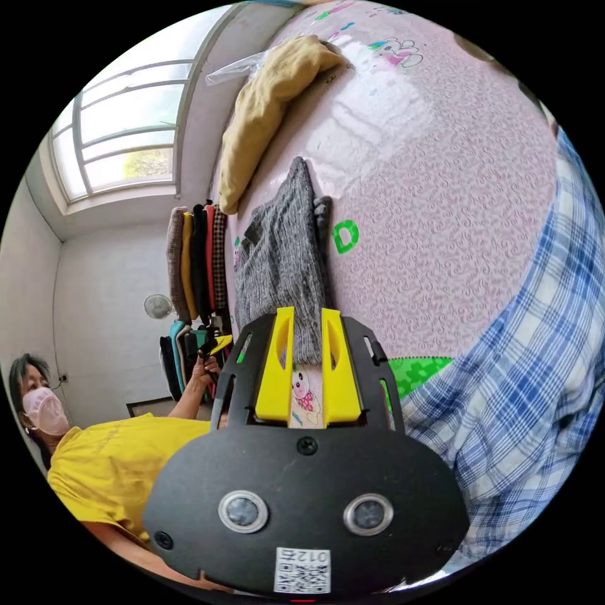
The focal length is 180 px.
**What's nearer the camera in this picture, pixel [201, 448] or pixel [198, 253]?**
The nearer one is pixel [201, 448].

**Does pixel [165, 215] or pixel [397, 356] sit farther from the camera?**
pixel [165, 215]

**Pixel [251, 239] and pixel [428, 211]: which is further from the camera?**
That would be pixel [251, 239].

